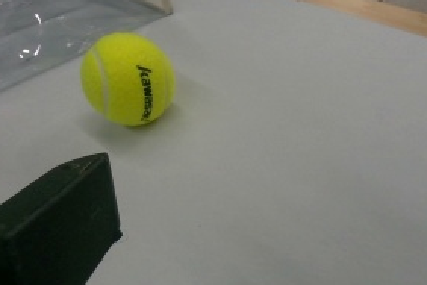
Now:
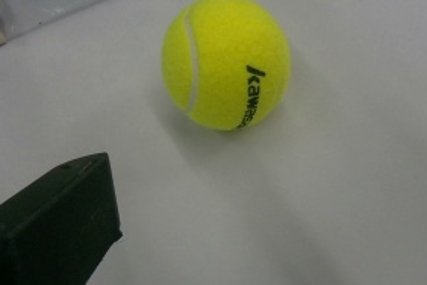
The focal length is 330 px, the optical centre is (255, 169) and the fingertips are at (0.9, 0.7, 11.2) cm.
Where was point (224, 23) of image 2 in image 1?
[118, 43]
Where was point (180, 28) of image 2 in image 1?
[90, 54]
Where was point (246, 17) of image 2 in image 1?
[131, 39]
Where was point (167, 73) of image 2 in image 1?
[85, 85]
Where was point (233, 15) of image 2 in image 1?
[123, 39]
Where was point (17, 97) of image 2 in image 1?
out of view
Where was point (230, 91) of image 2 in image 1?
[129, 83]
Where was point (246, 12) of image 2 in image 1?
[131, 37]
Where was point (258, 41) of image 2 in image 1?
[142, 51]
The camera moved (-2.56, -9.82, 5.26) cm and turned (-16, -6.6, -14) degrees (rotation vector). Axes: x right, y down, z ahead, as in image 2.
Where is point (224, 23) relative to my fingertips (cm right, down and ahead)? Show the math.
Match in image 1: (118, 43)
Lens distortion: small
With the camera's turn undone = (118, 43) rotated by (16, 6.6, 14) degrees = (191, -101)
Shift in y = -101 - 23 = -124 px
Pixels from centre = -101 - 169 = -270 px
Depth = (focal length * move down - pixels from centre * move ahead) / shift = (330 * (-9.82) - (-270) * 5.26) / (-124) = (-3240.6 - (-1420.2)) / (-124) = -1820.4 / (-124) = 14.7 cm
Right of the camera = (x - centre x) * depth / focal length = (224 - 255) * 14.7 / 330 = -1.4 cm
Down from the camera = (y - centre y) * depth / focal length = (23 - 169) * 14.7 / 330 = -6.5 cm
From the fingertips = (right, down, depth) - fingertips = (-1.4, -6.5, 14.7) - (0.9, 0.7, 11.2) = (-2.3, -7.2, 3.5) cm
Would closing now pinch that exact spot? no
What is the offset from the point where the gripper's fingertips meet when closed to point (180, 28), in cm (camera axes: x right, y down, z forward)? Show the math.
Match in image 1: (90, 54)
Lens distortion: small
With the camera's turn undone = (90, 54) rotated by (16, 6.6, 14) degrees = (160, -93)
Shift in y = -93 - 28 = -121 px
Pixels from centre = -93 - 169 = -262 px
Depth = (focal length * move down - pixels from centre * move ahead) / shift = (330 * (-9.82) - (-262) * 5.26) / (-121) = (-3240.6 - (-1378.12)) / (-121) = -1862.48 / (-121) = 15.4 cm
Right of the camera = (x - centre x) * depth / focal length = (180 - 255) * 15.4 / 330 = -3.5 cm
Down from the camera = (y - centre y) * depth / focal length = (28 - 169) * 15.4 / 330 = -6.6 cm
From the fingertips = (right, down, depth) - fingertips = (-3.5, -6.6, 15.4) - (0.9, 0.7, 11.2) = (-4.4, -7.3, 4.2) cm
Would closing now pinch that exact spot? no
